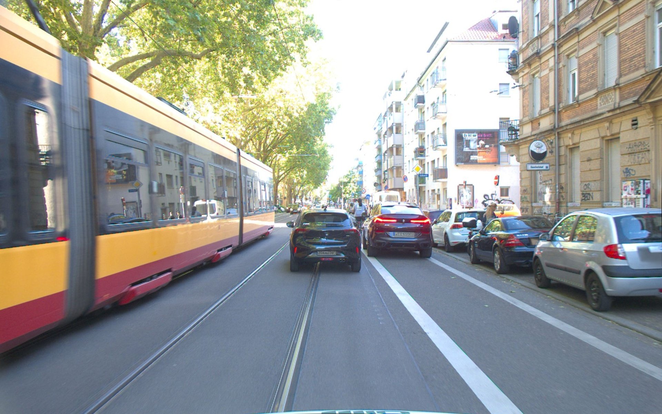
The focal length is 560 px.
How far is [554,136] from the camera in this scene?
2518 cm

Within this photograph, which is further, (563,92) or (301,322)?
(563,92)

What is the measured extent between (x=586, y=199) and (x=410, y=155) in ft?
151

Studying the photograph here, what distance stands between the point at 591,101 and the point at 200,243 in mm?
17051

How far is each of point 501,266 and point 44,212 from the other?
34.2ft

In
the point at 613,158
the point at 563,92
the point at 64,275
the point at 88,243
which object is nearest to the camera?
the point at 64,275

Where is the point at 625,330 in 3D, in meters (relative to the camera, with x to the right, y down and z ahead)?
(3.84, 1.60, 7.38)

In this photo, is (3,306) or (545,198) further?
(545,198)

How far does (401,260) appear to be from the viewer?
1627cm

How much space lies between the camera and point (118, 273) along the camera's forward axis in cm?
733

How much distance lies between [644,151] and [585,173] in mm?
4173

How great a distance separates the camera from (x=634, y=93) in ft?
62.1

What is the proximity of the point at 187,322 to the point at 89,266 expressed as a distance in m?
1.61

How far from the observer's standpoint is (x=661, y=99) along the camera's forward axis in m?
17.2

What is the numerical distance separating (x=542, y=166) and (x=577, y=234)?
660 inches

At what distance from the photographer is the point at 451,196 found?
46802 millimetres

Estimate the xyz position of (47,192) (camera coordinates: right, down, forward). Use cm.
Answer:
(-289, -11, 555)

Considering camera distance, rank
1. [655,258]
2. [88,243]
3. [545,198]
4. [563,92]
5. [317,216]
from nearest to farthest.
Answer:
1. [88,243]
2. [655,258]
3. [317,216]
4. [563,92]
5. [545,198]

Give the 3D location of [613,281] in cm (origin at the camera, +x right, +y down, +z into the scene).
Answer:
(405, 109, 813)

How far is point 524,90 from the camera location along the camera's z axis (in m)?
28.9

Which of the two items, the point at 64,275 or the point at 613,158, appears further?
the point at 613,158

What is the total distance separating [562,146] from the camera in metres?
24.7

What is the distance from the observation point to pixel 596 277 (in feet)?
28.2
